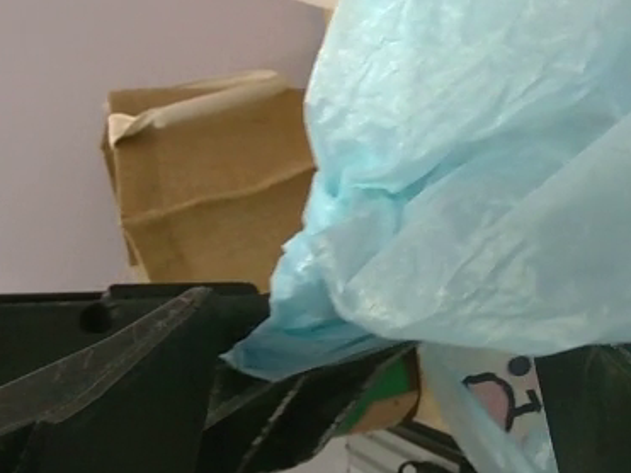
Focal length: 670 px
Query: Measure how far point (73, 339) and point (148, 176) are from each other. Answer in cm. A rough figure will do. Leave out the unit.
Result: 33
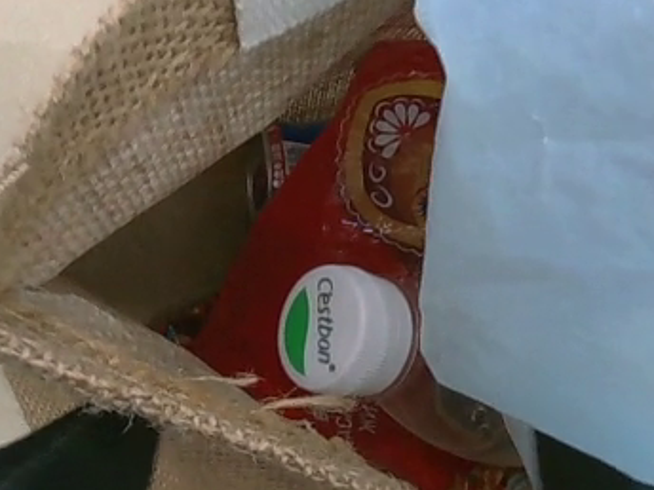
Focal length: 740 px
Query: Measure how far point (135, 133) and point (478, 154) are from each other. Answer in cm. A rough figure will do. Leave out the unit.
Result: 5
